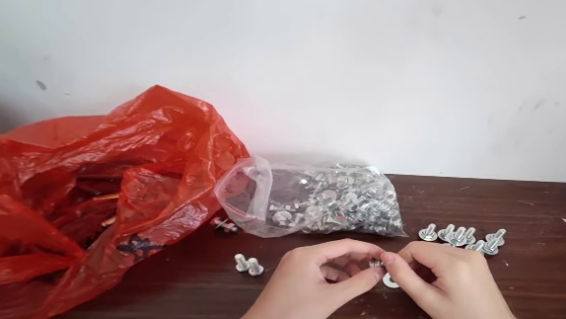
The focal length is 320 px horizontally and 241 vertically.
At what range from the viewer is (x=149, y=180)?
368 mm

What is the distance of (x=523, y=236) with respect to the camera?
12.31 inches

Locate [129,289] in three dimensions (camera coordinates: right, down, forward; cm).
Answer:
(-13.5, 15.9, 32.2)

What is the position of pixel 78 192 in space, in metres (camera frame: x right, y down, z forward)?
(-0.234, 0.057, 0.455)

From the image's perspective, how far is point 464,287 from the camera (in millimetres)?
189

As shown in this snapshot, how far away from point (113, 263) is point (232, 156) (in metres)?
0.17

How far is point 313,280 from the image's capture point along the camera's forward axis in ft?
0.74

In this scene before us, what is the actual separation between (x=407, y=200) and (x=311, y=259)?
0.21 meters

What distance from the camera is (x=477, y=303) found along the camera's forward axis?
185 mm

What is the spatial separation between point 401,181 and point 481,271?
0.24 m

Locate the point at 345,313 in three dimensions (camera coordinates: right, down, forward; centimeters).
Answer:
(5.4, 18.1, 26.2)

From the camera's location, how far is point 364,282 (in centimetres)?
22.8

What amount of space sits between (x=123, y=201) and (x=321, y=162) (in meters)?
0.22

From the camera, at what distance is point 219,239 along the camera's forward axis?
0.36m

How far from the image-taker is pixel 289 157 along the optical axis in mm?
429

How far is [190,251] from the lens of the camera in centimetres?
35.5

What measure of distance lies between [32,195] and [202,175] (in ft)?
0.60
